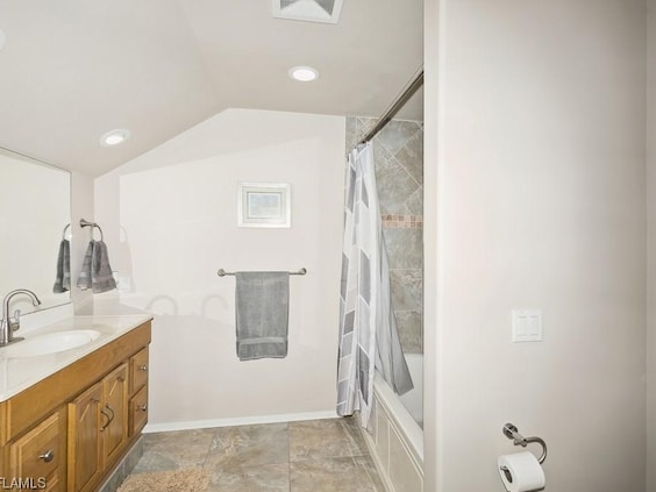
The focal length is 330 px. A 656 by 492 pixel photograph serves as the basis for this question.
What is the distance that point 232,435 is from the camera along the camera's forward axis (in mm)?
2458

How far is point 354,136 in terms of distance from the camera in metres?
2.78

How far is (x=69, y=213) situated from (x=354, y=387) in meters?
2.18

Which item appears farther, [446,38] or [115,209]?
[115,209]

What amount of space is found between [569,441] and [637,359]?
0.40 m

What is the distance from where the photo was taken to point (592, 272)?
116 cm

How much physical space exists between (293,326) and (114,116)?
1816 millimetres

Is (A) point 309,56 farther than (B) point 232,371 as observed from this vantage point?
No

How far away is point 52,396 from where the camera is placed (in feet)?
4.49

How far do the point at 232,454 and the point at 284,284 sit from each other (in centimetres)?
118

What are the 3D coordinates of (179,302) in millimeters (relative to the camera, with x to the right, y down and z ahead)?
(-1114, 430, 2578)

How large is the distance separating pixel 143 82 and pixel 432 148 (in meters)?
1.58

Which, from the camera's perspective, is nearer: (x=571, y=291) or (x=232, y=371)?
(x=571, y=291)

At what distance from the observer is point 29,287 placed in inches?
76.2

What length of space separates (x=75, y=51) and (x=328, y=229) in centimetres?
180

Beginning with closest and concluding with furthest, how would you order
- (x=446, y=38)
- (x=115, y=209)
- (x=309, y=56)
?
(x=446, y=38) < (x=309, y=56) < (x=115, y=209)

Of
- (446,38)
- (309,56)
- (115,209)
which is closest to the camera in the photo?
(446,38)

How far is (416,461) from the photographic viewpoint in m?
1.38

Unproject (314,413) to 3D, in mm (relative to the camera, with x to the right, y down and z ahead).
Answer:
(-102, 1342, 2688)

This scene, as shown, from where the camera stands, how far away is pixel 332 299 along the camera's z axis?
2.73 m

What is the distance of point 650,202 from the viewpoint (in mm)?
1174

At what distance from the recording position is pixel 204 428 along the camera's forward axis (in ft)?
8.39

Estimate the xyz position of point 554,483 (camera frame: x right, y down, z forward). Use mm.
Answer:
(806, 844, 1155)
